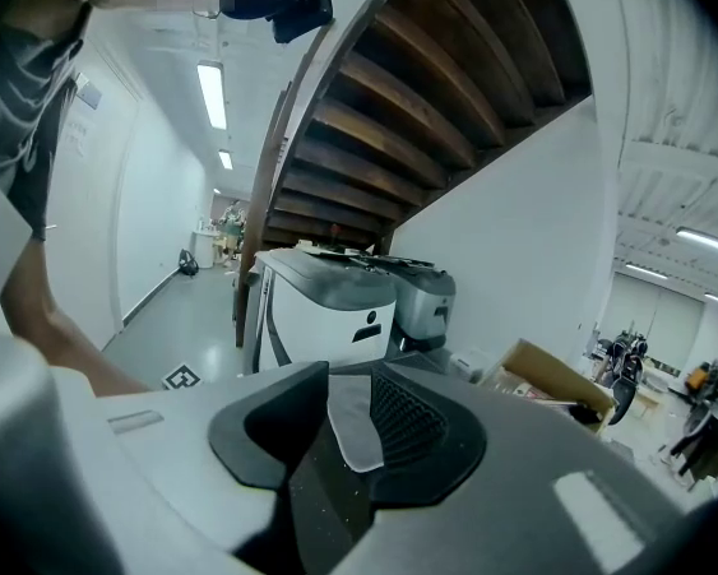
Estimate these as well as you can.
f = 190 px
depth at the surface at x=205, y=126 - 191.1 centimetres
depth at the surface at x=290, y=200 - 140.9 centimetres
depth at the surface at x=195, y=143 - 207.4 centimetres
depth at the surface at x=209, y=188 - 295.8 centimetres
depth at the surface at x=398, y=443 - 8.3 centimetres
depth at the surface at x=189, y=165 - 224.6 centimetres
